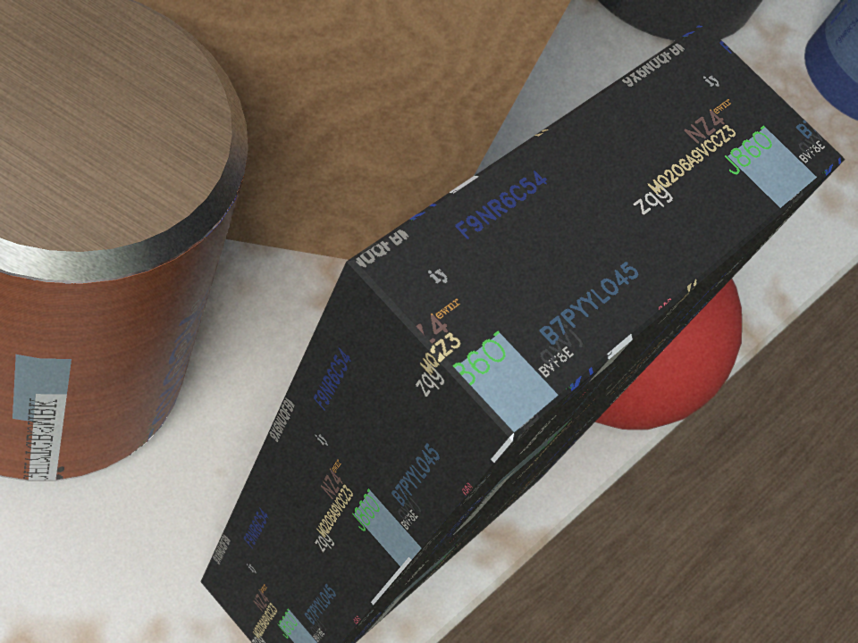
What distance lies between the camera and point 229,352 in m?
0.371

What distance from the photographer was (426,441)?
214 millimetres

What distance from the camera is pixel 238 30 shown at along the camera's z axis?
0.310 m

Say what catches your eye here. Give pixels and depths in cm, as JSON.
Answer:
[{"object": "box", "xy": [504, 336], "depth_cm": 20.3}]

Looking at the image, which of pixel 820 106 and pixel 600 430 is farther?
pixel 820 106

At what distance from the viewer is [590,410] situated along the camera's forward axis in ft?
0.933

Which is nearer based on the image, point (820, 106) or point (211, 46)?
point (211, 46)

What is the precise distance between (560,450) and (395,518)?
10.2 cm

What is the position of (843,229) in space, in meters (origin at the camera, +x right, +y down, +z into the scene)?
(0.146, -0.033, 0.464)

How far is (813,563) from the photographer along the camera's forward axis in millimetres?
1424

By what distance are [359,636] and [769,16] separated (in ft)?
1.000

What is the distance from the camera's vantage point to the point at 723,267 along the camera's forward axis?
0.235 metres

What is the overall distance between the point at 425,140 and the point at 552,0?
0.197 ft

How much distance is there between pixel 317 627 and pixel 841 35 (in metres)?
0.308

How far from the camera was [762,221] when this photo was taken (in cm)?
23.1

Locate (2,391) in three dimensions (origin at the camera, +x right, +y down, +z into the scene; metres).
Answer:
(-0.094, 0.015, 0.289)

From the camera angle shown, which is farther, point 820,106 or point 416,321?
point 820,106

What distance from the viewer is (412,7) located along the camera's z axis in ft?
0.994
